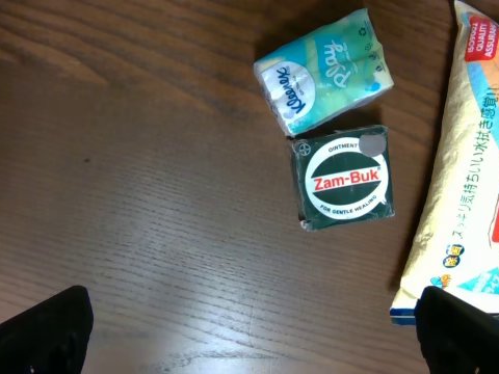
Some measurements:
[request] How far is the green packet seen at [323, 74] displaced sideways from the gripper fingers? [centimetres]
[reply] 4.4cm right.
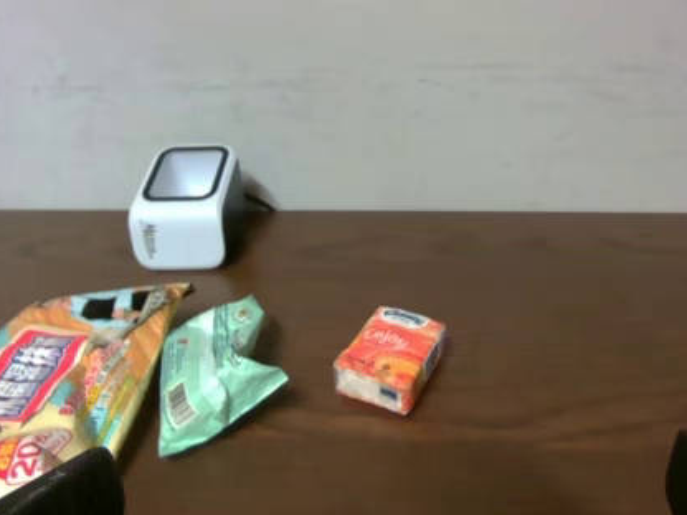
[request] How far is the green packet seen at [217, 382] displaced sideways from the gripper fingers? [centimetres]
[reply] 9.8cm left.
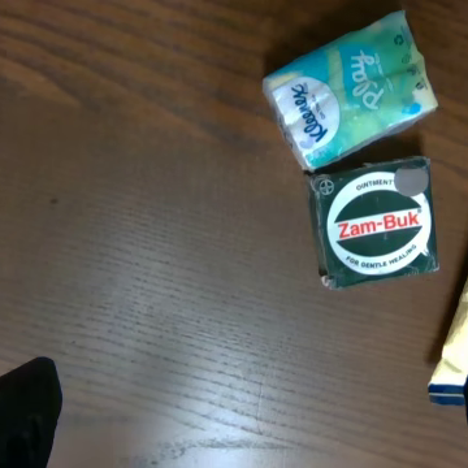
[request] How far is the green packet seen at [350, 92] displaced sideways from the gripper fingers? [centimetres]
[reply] 4.4cm right.
